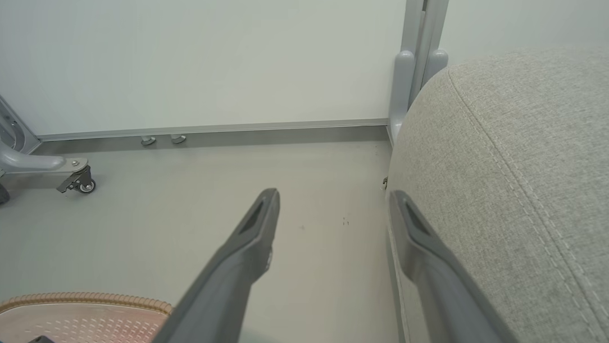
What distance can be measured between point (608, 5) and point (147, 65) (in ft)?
2.901

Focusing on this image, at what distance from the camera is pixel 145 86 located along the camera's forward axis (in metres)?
0.618

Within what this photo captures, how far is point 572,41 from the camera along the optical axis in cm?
47.4

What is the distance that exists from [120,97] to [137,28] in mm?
177

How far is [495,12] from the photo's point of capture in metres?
0.461

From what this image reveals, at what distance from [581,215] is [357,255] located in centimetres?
37.0

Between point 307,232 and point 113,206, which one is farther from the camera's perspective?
point 113,206

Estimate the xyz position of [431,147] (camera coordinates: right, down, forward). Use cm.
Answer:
(11.4, -2.1, 23.8)

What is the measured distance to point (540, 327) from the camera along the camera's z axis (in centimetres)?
11.6

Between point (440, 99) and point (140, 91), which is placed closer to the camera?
point (440, 99)

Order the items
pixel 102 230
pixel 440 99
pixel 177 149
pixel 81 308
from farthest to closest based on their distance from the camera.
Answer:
pixel 177 149 → pixel 102 230 → pixel 81 308 → pixel 440 99

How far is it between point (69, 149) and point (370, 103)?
2.647 feet

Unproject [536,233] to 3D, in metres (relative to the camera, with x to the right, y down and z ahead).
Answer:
(0.123, 0.033, 0.135)

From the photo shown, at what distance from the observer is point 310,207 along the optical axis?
561 mm

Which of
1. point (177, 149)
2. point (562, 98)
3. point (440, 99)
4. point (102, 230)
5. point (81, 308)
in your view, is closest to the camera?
point (562, 98)

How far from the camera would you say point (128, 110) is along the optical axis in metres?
0.662

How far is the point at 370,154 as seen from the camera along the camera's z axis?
26.03 inches

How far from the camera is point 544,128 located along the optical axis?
6.56 inches

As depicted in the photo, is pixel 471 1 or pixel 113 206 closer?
pixel 471 1

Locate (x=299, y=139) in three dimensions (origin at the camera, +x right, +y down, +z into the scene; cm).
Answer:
(-1.0, -8.5, 73.2)

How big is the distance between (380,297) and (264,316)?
177mm

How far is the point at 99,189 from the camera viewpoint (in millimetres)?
667

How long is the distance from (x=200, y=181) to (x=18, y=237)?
0.383 meters
